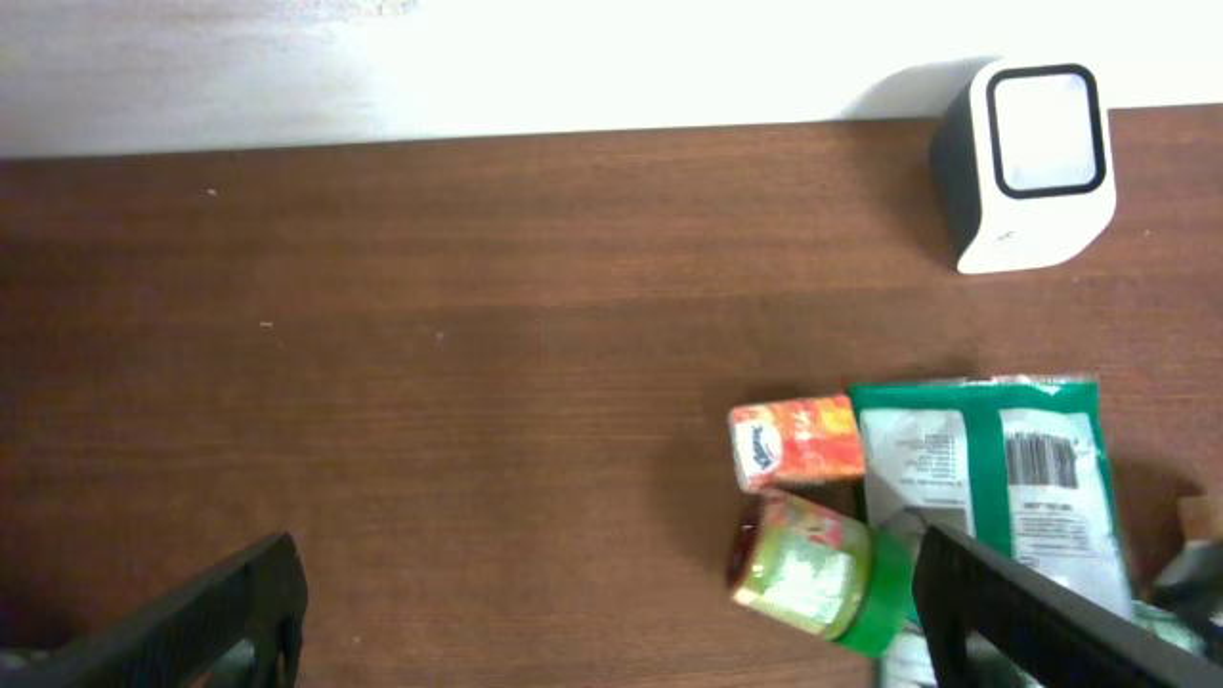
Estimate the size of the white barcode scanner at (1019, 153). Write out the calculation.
True size ~ 14.2 cm
Edges: (1009, 61), (1033, 268)
Size in the image = sqrt((1033 - 1009)**2 + (268 - 61)**2) = 208 px
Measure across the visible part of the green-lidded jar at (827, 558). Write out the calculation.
True size ~ 6.2 cm
Edges: (800, 627), (844, 517)
Size in the image = sqrt((844 - 800)**2 + (627 - 517)**2) = 118 px
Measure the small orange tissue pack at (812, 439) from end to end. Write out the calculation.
True size ~ 6.8 cm
Edges: (735, 450), (856, 434)
Size in the image = sqrt((856 - 735)**2 + (450 - 434)**2) = 122 px
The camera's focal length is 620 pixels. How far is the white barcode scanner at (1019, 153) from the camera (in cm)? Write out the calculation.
Distance from the camera = focal length * true size / size in the image = 620 * 14.2 / 208 = 42.3 cm
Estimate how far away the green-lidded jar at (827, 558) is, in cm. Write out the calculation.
Distance from the camera = focal length * true size / size in the image = 620 * 6.2 / 118 = 32.6 cm
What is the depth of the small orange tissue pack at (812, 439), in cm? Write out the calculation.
Distance from the camera = focal length * true size / size in the image = 620 * 6.8 / 122 = 34.6 cm
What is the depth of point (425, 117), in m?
0.474
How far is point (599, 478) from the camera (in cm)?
40.3
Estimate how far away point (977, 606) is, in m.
0.079
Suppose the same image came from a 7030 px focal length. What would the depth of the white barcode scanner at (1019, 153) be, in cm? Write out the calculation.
Distance from the camera = focal length * true size / size in the image = 7030 * 14.2 / 208 = 479.9 cm
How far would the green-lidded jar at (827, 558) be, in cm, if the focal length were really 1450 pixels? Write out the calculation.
Distance from the camera = focal length * true size / size in the image = 1450 * 6.2 / 118 = 76.2 cm
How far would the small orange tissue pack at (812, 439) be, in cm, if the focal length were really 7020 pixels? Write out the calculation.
Distance from the camera = focal length * true size / size in the image = 7020 * 6.8 / 122 = 391.3 cm
